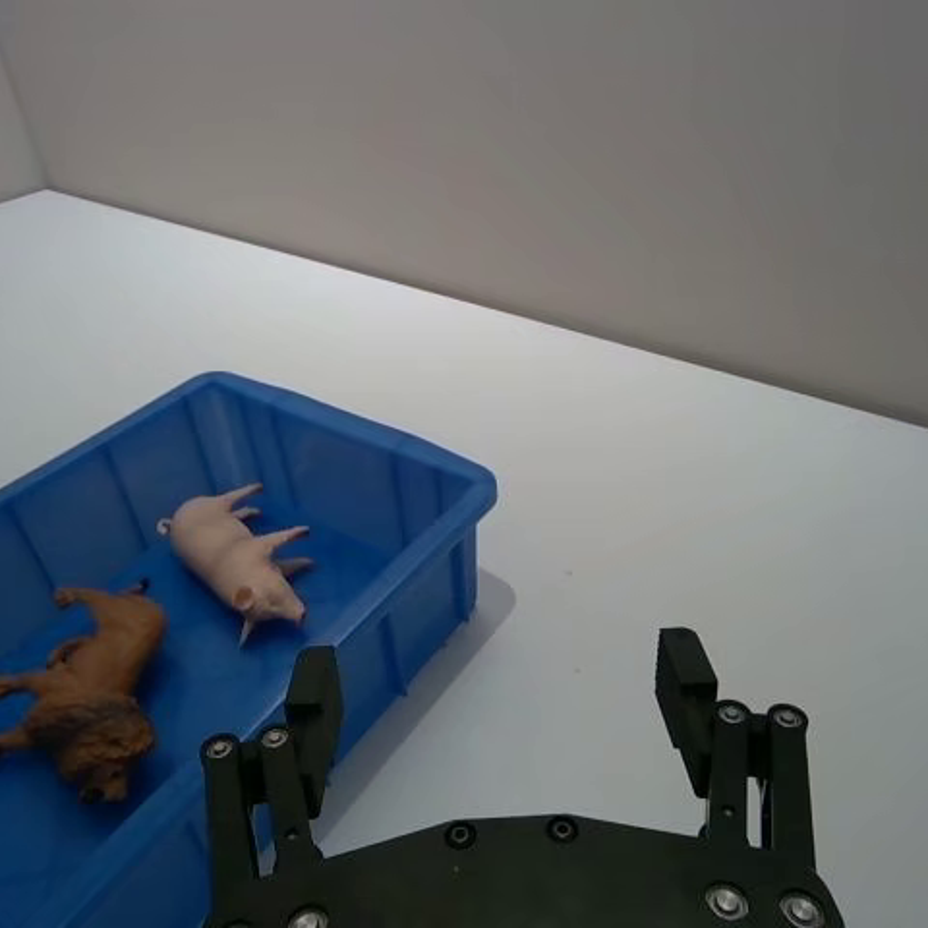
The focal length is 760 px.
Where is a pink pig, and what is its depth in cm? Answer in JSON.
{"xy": [211, 540], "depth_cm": 34.8}
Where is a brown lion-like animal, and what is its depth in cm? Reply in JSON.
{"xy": [86, 720], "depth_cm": 27.0}
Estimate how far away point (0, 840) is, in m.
0.27
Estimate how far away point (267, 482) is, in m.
0.40
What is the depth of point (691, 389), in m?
0.49
